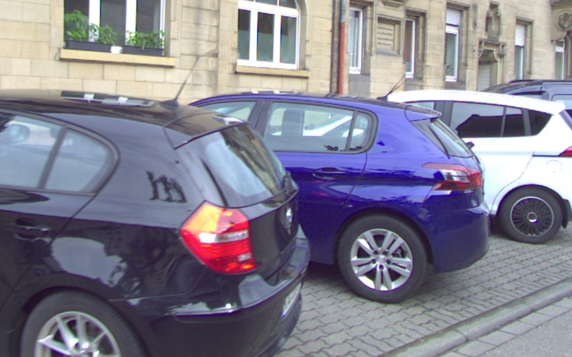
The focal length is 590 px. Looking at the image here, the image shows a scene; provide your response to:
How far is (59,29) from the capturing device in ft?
27.3

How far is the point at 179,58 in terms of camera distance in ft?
32.8

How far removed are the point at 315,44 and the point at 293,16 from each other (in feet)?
2.71

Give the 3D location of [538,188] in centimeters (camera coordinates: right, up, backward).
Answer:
(266, -7, -699)

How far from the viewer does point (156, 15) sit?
10.2 metres

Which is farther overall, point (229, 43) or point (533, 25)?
point (533, 25)

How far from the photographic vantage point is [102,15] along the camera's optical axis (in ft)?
29.9

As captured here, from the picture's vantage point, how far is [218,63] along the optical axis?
10.6 metres

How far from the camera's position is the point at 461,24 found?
17.9m

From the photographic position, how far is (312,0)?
12.9 meters

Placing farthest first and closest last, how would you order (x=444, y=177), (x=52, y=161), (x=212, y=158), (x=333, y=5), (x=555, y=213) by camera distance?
(x=333, y=5) > (x=555, y=213) > (x=444, y=177) > (x=212, y=158) > (x=52, y=161)

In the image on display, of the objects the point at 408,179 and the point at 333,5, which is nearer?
the point at 408,179

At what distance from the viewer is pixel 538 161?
6.96 m

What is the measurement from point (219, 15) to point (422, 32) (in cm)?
759

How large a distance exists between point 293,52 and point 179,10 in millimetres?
3838

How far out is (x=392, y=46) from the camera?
609 inches

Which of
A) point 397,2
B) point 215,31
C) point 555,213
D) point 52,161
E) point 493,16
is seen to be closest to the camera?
point 52,161

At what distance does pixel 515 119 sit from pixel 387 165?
14.1ft

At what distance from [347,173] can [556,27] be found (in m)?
19.8

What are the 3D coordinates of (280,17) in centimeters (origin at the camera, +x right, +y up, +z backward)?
(-12, 337, -1283)

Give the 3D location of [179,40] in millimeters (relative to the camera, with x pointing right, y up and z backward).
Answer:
(-1835, 2282, -9955)

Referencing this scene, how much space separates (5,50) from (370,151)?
5.74 meters

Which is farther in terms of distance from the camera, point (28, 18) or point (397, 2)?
point (397, 2)
